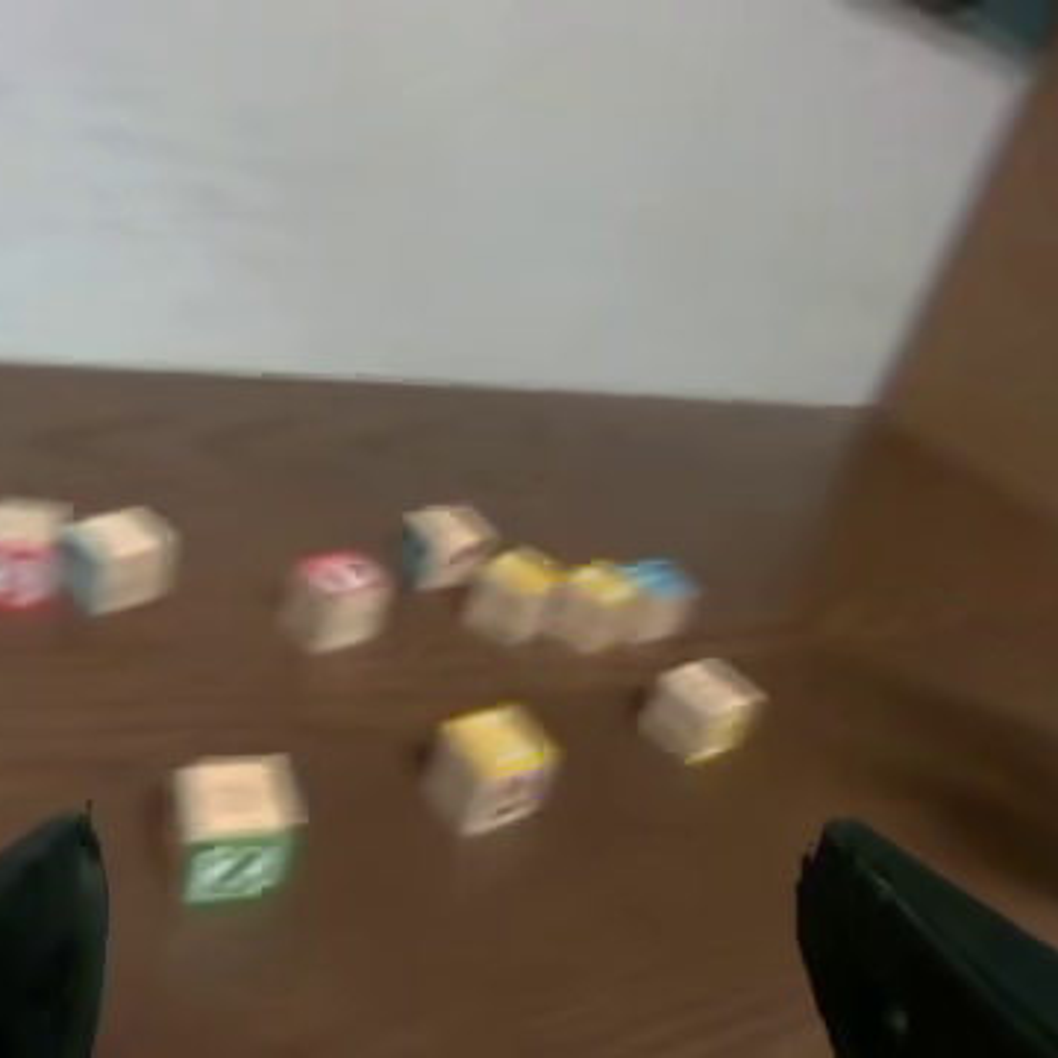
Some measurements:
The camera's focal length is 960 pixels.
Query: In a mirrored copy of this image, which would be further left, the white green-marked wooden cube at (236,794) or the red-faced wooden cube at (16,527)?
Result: the white green-marked wooden cube
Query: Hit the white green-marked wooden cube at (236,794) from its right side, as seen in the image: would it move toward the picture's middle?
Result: no
